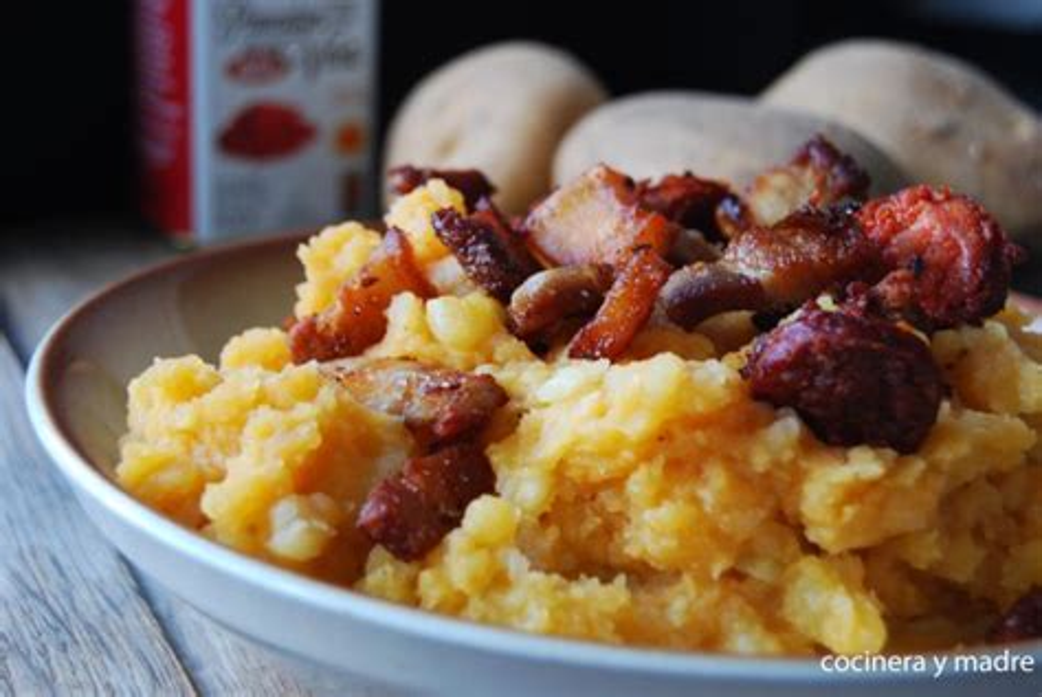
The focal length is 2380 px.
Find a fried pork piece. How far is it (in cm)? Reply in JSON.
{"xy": [774, 267], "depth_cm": 40.4}
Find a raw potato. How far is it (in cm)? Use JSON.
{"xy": [704, 137], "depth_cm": 62.4}
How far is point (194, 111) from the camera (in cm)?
67.1
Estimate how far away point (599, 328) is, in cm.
39.0
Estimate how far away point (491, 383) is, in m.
0.38
